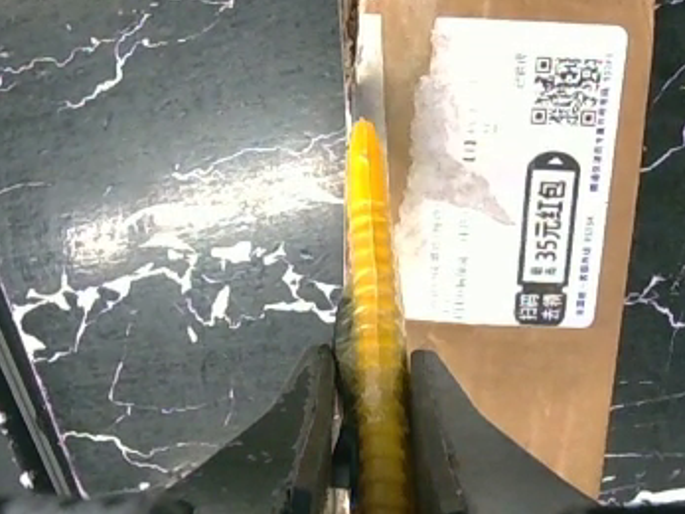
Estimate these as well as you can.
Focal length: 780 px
Point (431, 50) lies at roughly 18 cm from the camera.
The range from the camera to point (462, 511) is 7 cm.
The segment joining the utility knife @ (372, 250) and the blade @ (362, 72) has a length of 5 cm.
The range from the camera to the blade @ (362, 72) is 18 cm.
The camera is separated from the utility knife @ (372, 250) by 15 cm.
